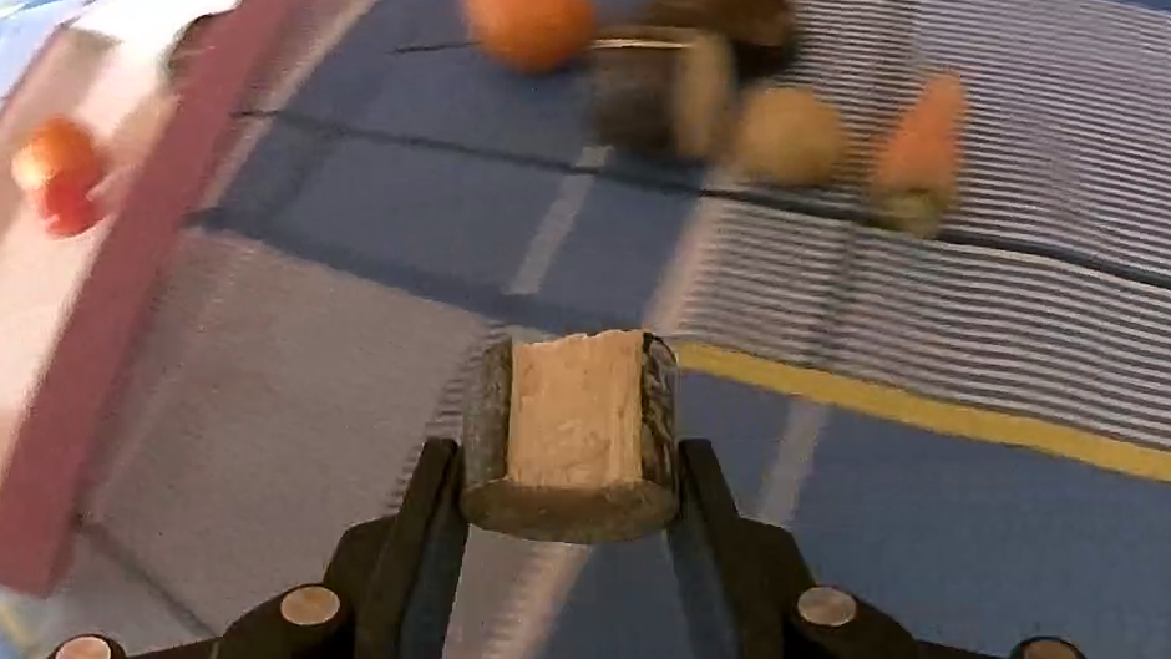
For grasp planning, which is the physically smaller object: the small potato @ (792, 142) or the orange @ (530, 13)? the small potato
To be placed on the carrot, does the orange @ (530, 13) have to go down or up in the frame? down
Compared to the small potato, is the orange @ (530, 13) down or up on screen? up
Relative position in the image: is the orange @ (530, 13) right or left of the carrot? left
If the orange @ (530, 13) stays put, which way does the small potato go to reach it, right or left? left
